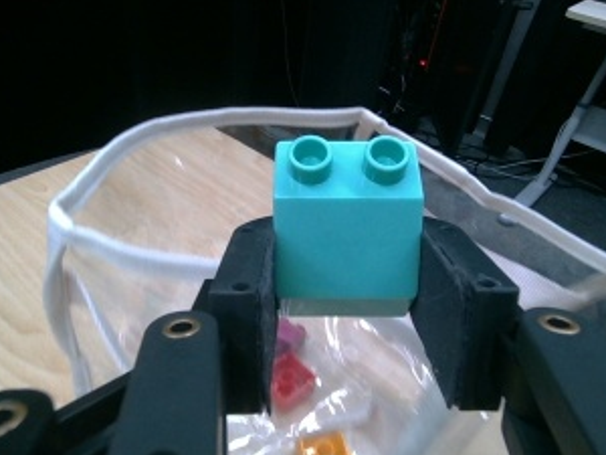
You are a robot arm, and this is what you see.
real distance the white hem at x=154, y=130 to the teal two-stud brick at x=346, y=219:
7 inches
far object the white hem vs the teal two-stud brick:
the white hem
